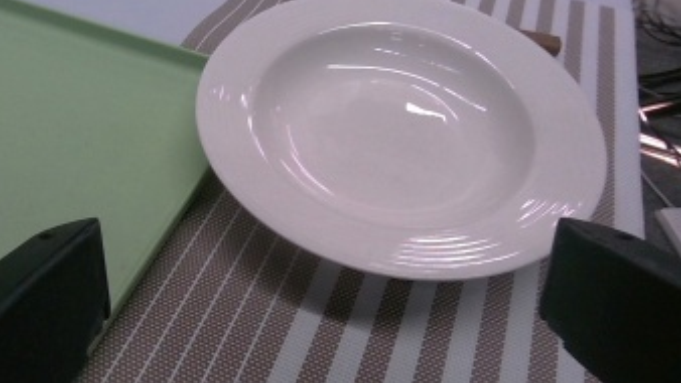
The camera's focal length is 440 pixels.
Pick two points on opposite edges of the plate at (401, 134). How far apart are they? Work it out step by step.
Real size ≈ 21.0 cm
Edge pixels: (198, 91), (604, 178)
Apparent size = sqrt((604 - 198)^2 + (178 - 91)^2) = 415 px
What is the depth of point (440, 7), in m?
0.287
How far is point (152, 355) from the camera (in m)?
0.190
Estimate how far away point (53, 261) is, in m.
0.071
